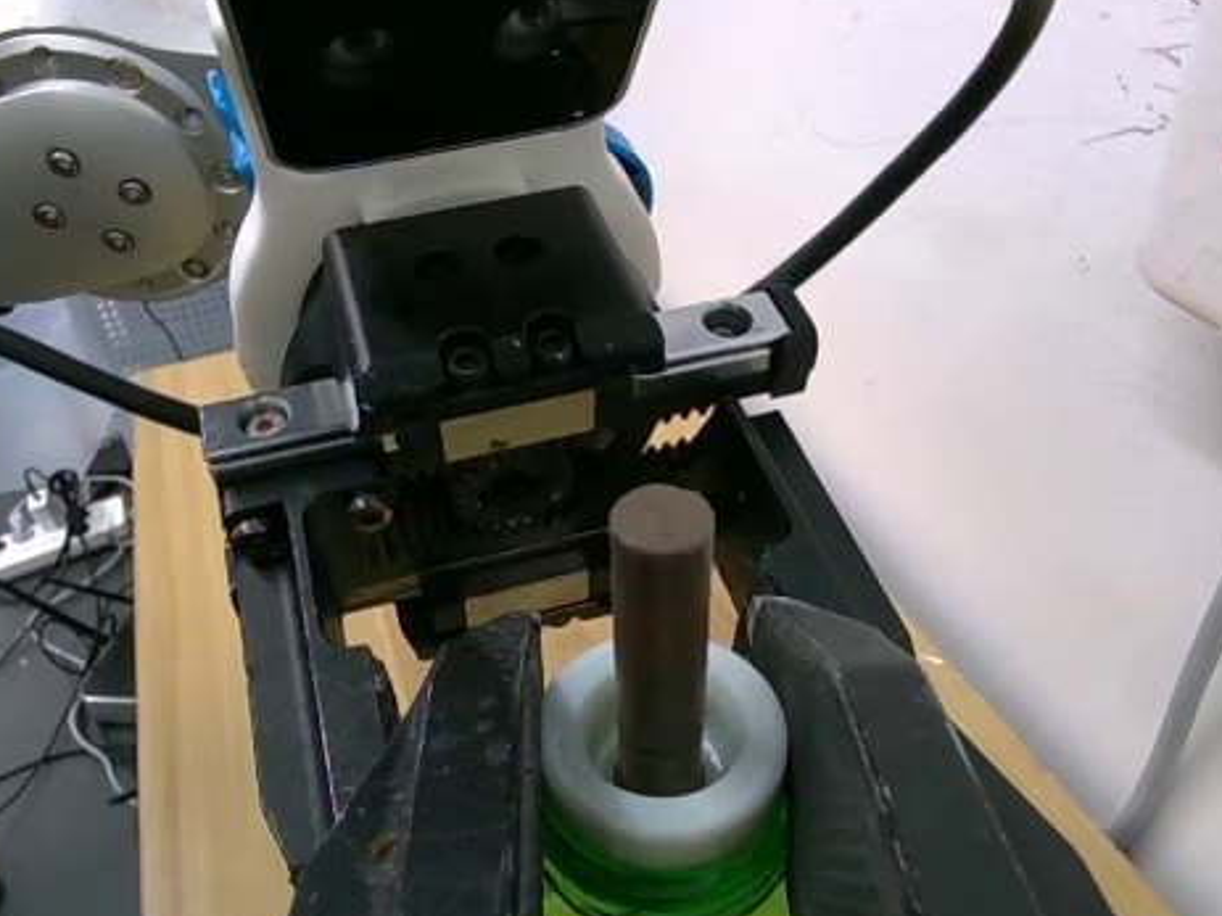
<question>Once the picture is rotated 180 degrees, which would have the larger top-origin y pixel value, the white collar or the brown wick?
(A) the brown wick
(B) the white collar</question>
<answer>A</answer>
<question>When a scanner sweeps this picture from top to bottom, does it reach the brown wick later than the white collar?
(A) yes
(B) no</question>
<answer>B</answer>
